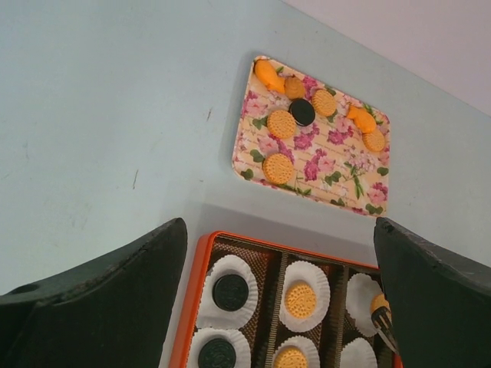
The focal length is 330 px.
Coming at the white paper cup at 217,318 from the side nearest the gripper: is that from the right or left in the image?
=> right
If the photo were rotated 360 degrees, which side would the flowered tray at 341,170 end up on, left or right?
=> right
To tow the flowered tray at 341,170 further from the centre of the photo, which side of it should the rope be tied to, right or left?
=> right
